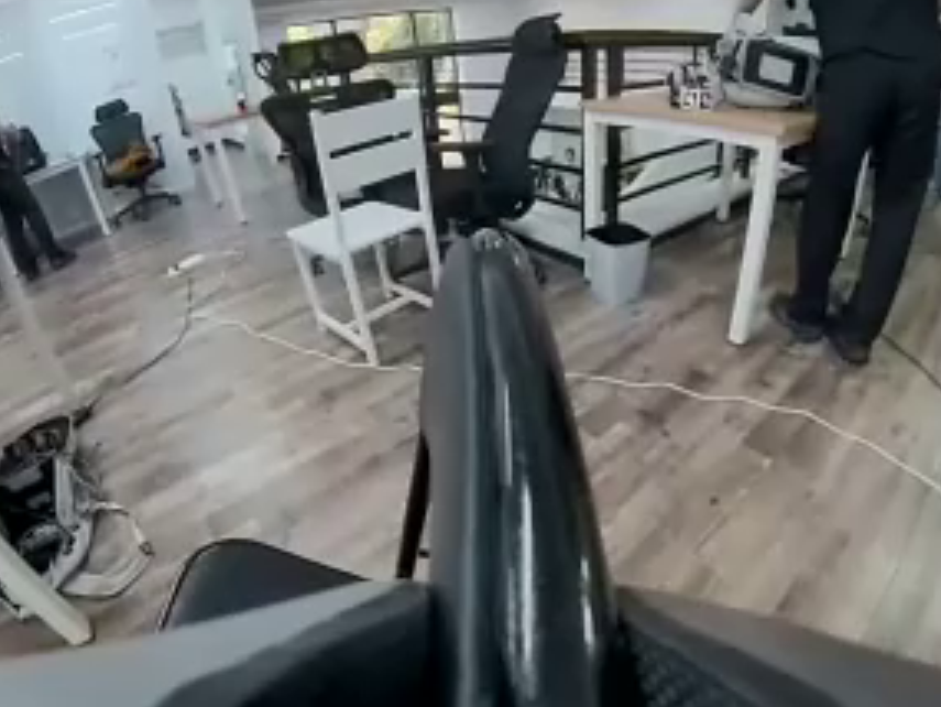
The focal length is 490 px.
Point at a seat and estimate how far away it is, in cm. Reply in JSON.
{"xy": [374, 140], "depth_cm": 144.1}
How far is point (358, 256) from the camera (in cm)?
257.6
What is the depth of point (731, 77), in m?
1.498
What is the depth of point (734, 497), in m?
1.157
